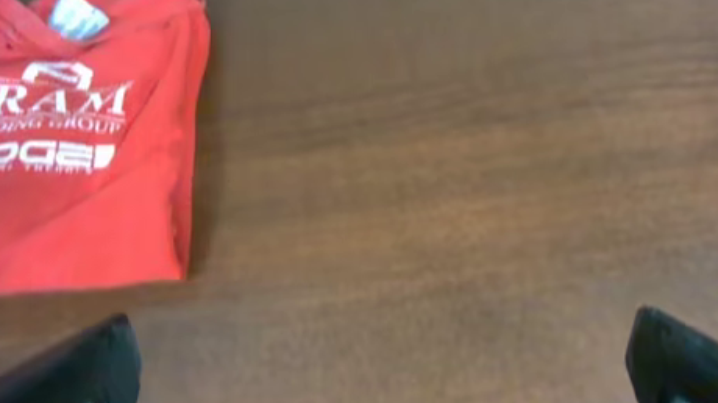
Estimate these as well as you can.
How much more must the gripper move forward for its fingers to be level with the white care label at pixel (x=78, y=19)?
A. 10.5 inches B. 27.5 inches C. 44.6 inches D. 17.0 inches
A
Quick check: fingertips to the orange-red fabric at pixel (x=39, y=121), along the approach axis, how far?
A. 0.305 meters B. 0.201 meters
B
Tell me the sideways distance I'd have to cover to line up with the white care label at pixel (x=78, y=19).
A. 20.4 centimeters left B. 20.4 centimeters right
A
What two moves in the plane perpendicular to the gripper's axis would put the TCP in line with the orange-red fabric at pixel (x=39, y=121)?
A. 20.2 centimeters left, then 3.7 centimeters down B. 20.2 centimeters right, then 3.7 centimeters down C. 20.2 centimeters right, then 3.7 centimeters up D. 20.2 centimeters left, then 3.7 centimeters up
A
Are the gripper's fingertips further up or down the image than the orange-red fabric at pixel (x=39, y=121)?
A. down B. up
A
